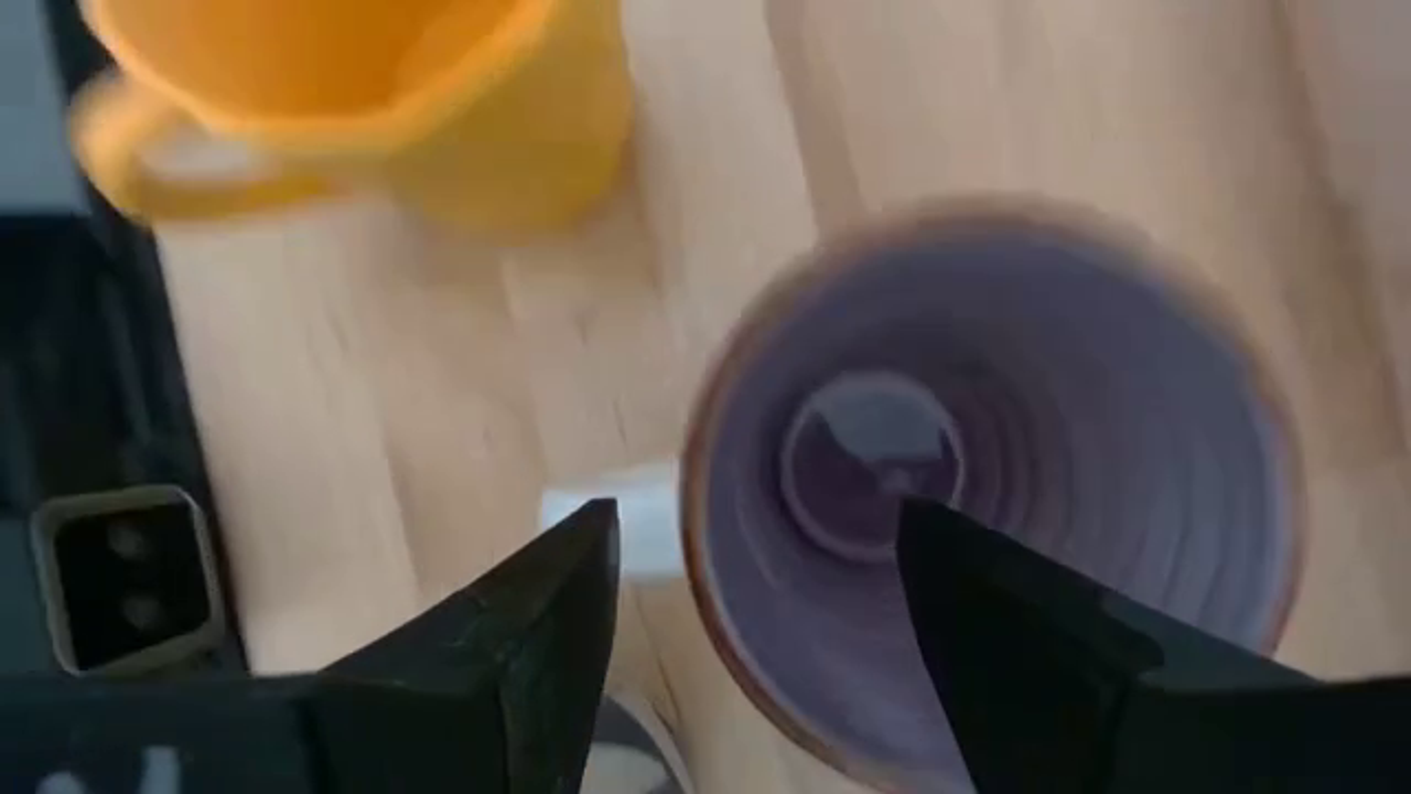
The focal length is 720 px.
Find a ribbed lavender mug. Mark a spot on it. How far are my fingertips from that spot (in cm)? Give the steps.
Where the fingertips would meet: pixel (770, 526), depth ≈ 10.9 cm
Ribbed lavender mug: pixel (973, 365), depth ≈ 15.0 cm
Ahead = object depth - fingertip depth = 15.0 - 10.9 = 4.1 cm
Right of the fingertips ≈ 4.7 cm
Down from the fingertips ≈ -2.7 cm
Straight-line distance = √(ahead² + right² + down²) = √(4.1² + 4.7² + (-2.7)²) = 6.8 cm
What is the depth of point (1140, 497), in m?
0.115
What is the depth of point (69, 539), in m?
0.168
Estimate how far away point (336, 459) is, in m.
0.210
